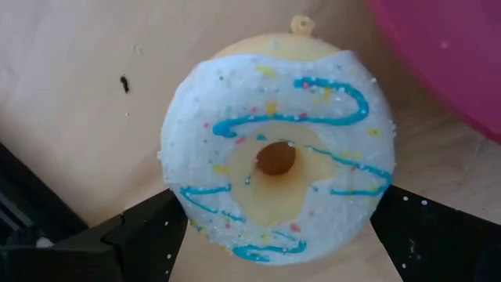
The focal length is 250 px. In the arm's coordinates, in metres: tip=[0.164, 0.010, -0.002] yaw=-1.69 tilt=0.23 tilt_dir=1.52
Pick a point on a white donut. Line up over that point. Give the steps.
White donut: at (278, 153)
Going straight down, the gripper lands at: (276, 187)
Offset right in the image ≈ 0.002 m
Offset up in the image ≈ 0.020 m
Image right, in the arm's axes = (cos(yaw), sin(yaw)) = (cos(-1.69), sin(-1.69)) = (-0.119, -0.993)
Image up, in the arm's axes = (-sin(yaw), cos(yaw)) = (0.993, -0.119)
Move = offset right * image right + offset up * image up = 0.002 * (-0.119, -0.993) + 0.020 * (0.993, -0.119) = (0.020, -0.004) m
New position = tip + move = (0.164, 0.010) + (0.020, -0.004) = (0.184, 0.006) m
Distance to move = sqrt(0.020^2 + (-0.004)^2) = 0.02040 m
Lined up before the move (within 0.02 m)? 0.02040 >= 0.02, so no
